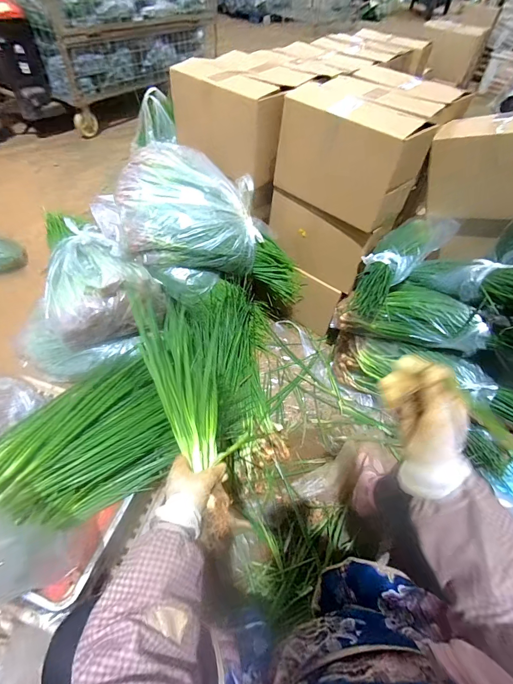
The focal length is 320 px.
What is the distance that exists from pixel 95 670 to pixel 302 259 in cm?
102.5

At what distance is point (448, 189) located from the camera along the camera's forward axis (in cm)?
101.3

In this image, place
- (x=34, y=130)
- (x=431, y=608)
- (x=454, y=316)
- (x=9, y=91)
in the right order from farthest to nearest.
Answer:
(x=34, y=130) > (x=9, y=91) > (x=454, y=316) > (x=431, y=608)

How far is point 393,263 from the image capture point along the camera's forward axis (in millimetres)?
846

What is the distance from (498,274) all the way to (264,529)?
79.6cm

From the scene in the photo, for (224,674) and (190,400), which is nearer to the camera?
(224,674)

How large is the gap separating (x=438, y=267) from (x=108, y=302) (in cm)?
90.0

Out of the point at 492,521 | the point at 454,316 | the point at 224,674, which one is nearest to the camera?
the point at 492,521

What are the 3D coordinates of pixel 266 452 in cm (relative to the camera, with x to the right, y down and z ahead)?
(2.7, 29.7, 87.4)

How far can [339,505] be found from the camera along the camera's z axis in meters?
0.82

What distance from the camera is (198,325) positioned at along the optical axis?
3.279ft

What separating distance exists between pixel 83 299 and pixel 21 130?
6.176ft

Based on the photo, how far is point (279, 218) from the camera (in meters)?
1.04

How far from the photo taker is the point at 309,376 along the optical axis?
1093 millimetres

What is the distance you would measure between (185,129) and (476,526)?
110.3 cm

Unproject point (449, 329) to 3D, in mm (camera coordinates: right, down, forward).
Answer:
(488, -32, 821)

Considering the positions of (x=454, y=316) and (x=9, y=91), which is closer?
(x=454, y=316)

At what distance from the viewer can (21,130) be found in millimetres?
1947

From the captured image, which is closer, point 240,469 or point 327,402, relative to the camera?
point 240,469

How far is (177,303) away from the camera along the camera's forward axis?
1.00 meters

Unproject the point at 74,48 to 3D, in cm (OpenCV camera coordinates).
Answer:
(-97.8, -157.4, 174.6)

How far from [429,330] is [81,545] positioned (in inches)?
35.04

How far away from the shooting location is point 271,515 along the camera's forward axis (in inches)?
31.25
